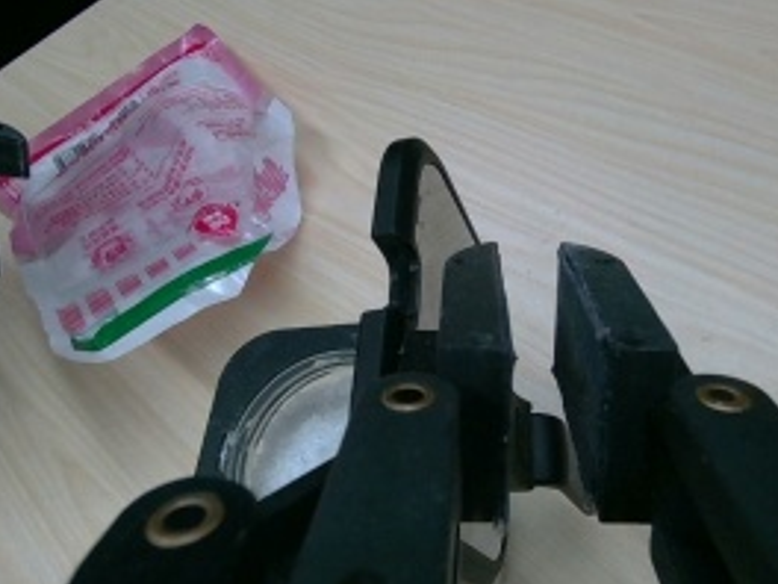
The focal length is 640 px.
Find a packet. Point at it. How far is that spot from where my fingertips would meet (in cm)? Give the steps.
Where the fingertips would meet: pixel (524, 293), depth: about 11.2 cm
Packet: pixel (154, 204), depth: about 31.4 cm
Forward = object depth - fingertip depth = 31.4 - 11.2 = 20.2 cm
Right of the fingertips: about -16.6 cm
Down from the fingertips: about -3.2 cm
Distance = sqrt(forward^2 + right^2 + down^2) = sqrt(20.2^2 + (-16.6)^2 + (-3.2)^2) = 26.3 cm
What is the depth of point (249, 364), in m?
0.187
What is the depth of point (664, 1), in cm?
37.4
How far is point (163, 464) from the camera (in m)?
0.265
